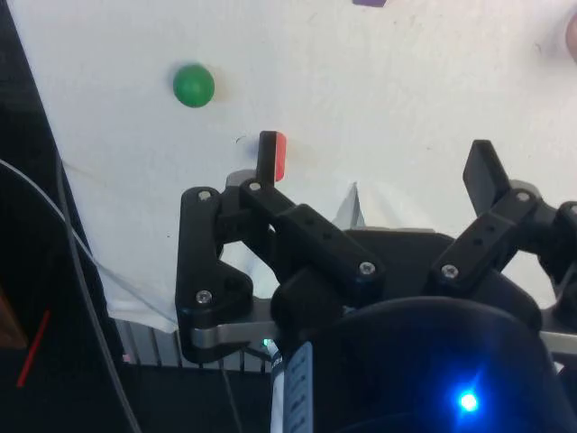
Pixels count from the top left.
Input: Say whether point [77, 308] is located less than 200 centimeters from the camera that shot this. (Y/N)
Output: Y
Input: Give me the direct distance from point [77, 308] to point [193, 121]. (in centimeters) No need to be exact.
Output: Roughly 66 centimeters in a straight line.
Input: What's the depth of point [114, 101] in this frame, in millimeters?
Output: It's 623 millimeters away.
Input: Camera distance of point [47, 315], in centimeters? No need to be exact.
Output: Around 113 centimeters.
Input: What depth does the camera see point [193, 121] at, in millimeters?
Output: 637 millimeters, roughly.
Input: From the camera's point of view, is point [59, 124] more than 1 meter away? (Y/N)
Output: N
